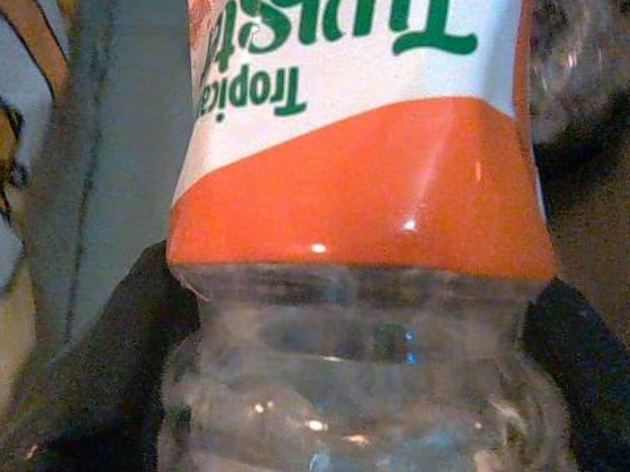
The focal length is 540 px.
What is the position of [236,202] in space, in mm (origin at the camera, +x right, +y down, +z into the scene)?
(-9, -4, 63)

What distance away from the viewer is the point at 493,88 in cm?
6.3

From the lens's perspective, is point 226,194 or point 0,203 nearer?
point 226,194

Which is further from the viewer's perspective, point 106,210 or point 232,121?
point 106,210

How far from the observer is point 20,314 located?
342mm

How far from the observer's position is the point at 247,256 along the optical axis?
61 millimetres

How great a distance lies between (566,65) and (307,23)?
1.729 ft

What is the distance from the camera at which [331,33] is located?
0.206 feet

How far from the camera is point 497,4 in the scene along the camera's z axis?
6.3 centimetres

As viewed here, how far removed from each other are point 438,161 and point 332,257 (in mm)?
16

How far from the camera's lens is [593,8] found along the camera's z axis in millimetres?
491

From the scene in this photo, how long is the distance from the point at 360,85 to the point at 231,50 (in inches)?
0.72

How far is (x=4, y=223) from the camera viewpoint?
35.0 cm

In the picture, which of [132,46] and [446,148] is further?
[132,46]

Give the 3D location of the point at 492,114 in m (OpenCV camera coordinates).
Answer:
(0.021, -0.014, 0.063)

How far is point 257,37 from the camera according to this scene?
65mm

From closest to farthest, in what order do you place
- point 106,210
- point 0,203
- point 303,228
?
point 303,228, point 0,203, point 106,210

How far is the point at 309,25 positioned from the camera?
64 mm

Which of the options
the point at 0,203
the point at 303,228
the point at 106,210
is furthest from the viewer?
the point at 106,210

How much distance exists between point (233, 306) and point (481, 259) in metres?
0.030

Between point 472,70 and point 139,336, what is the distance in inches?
2.02

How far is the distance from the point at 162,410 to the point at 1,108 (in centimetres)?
37.9

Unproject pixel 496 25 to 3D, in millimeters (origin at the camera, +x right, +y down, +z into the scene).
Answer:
(22, -25, 63)
